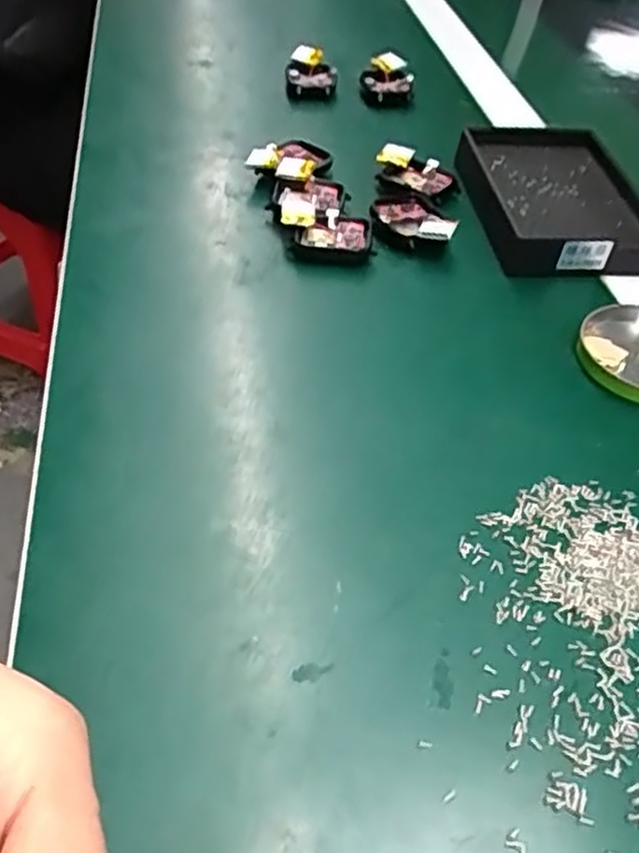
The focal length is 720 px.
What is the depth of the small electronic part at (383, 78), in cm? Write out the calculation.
Endpoints: (386, 50), (386, 106)
Physical size ≈ 4.3 cm
Size in pixels = 106 − 50 = 56 px
Depth = focal length × physical size / size in pixels = 720 × 4.3 / 56 = 55.3 cm
